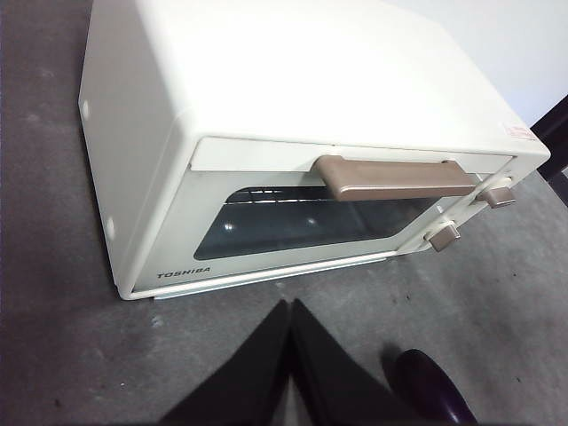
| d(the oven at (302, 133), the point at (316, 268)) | 9 inches |
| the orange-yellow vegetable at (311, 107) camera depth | no orange-yellow vegetable in view |
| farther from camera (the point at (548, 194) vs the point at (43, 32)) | the point at (548, 194) |
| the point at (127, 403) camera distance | 11 inches |
